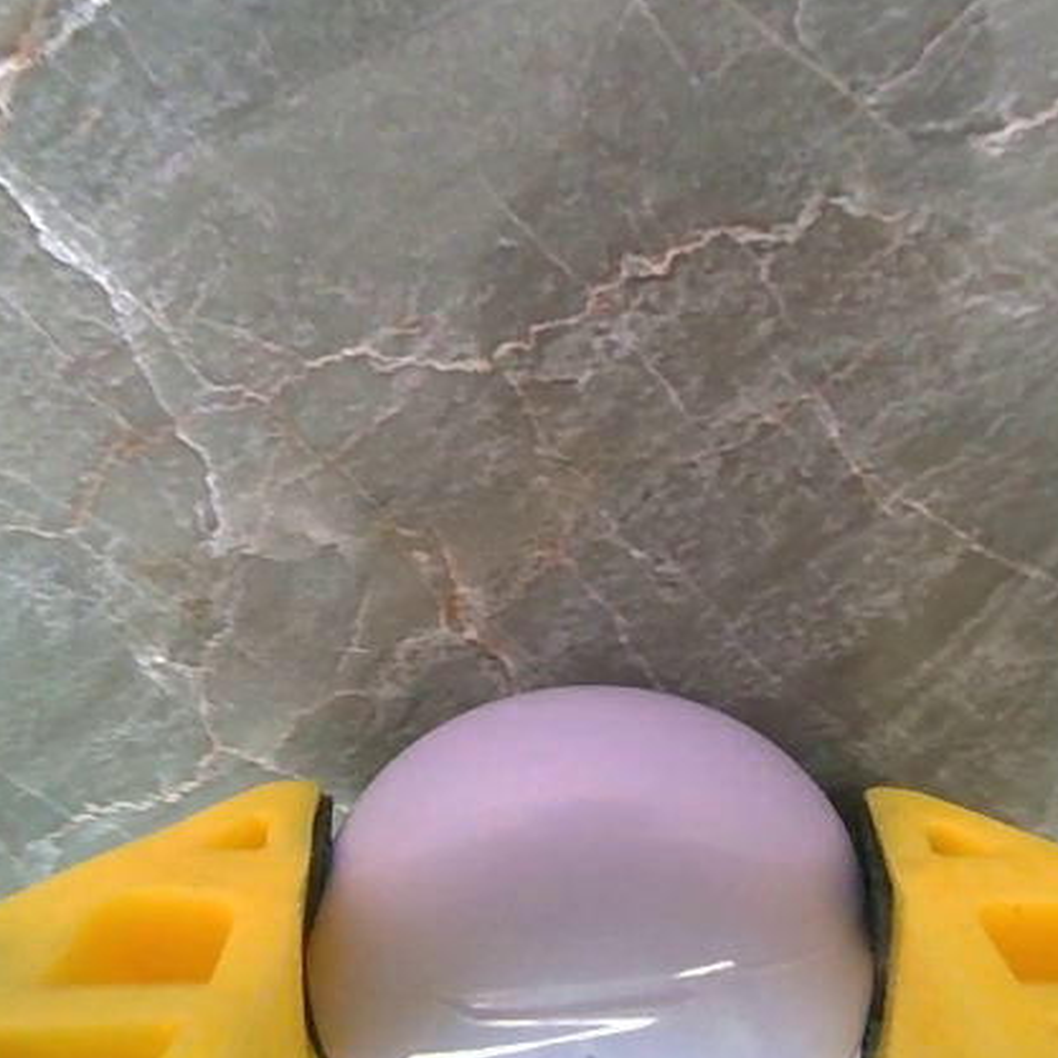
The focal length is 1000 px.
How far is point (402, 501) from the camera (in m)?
0.09
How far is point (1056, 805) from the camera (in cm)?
9.1
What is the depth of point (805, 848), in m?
0.08
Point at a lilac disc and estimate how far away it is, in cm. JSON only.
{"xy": [589, 884], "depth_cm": 7.1}
